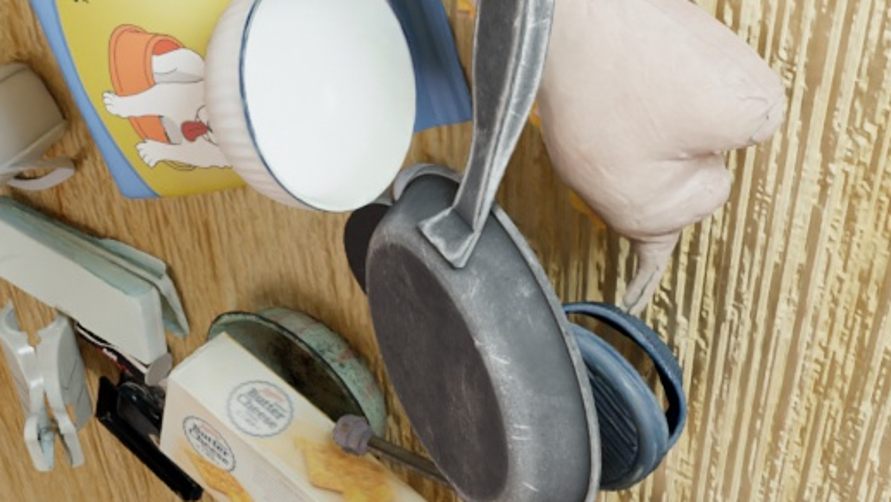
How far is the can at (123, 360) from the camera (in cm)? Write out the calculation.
Endpoints: (69, 320), (173, 358)
Physical span ≈ 8.8 cm
Span in the image = √((173 - 69)² + (358 - 320)²) = 111 px
Focal length ≈ 1580 px
Distance from the camera = focal length × physical span / span in the image = 1580 × 8.8 / 111 = 125.3 cm
